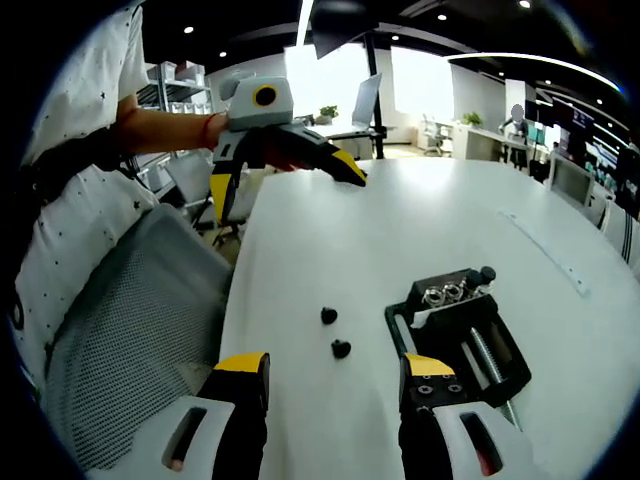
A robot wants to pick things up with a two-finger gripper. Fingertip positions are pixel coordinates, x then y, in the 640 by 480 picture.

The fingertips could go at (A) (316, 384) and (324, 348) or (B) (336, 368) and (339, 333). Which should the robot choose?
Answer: B

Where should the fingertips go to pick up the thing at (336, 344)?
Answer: [[324, 341], [356, 359]]

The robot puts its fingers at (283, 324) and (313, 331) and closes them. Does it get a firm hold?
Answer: No

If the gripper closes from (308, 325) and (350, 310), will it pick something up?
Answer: Yes

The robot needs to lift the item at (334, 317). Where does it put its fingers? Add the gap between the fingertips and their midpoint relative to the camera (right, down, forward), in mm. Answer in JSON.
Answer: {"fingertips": [[312, 321], [347, 314]], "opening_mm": 41, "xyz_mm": [0, 69, 229]}

